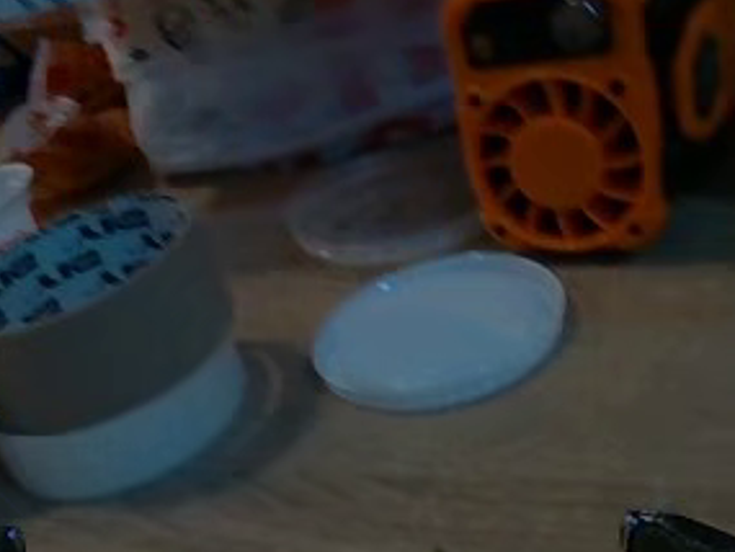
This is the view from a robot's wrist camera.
- How far does the camera sit from pixel (37, 540)?
Options: 79.6 cm | 27.0 cm | 38.7 cm | 55.5 cm
- 27.0 cm
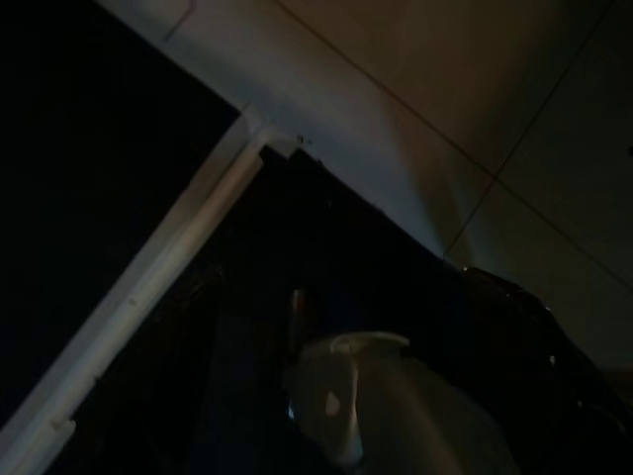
- How far does the camera sit from pixel (171, 44)?
Options: 55.3 cm | 38.4 cm
- 55.3 cm
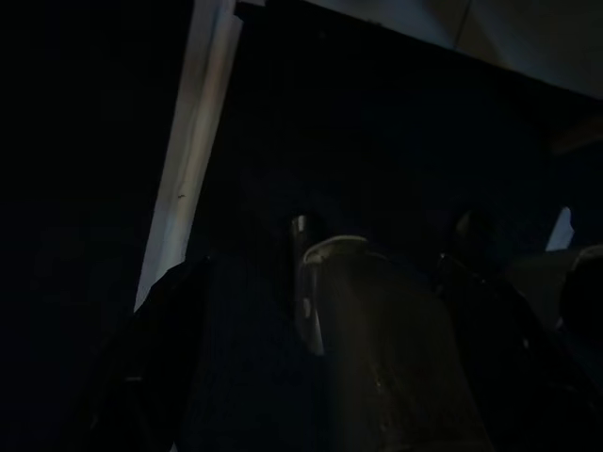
- How far does the camera sit from pixel (297, 384)?
Options: 19.7 cm | 63.7 cm | 114.6 cm | 35.4 cm
- 63.7 cm
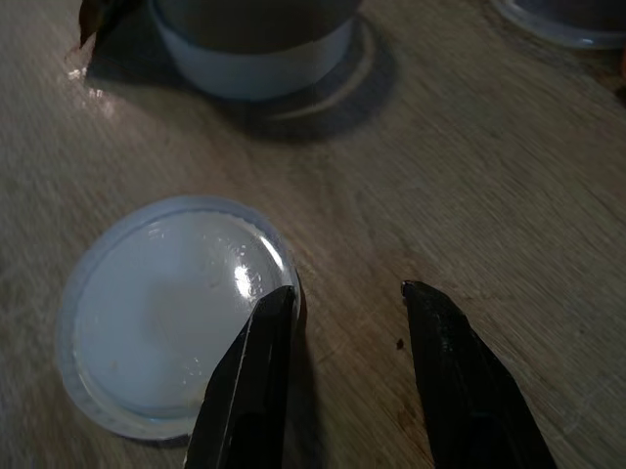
- How far does the camera sit from pixel (337, 327)?
Options: 5.5 cm | 11.7 cm | 8.1 cm | 17.1 cm
- 11.7 cm
